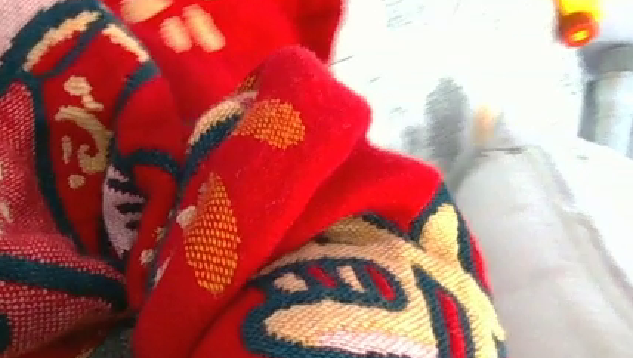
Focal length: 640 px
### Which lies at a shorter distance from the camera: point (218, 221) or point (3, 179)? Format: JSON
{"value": "point (218, 221)"}

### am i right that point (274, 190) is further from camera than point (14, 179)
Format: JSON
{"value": false}

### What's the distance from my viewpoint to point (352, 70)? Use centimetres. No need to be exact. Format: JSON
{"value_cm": 34}

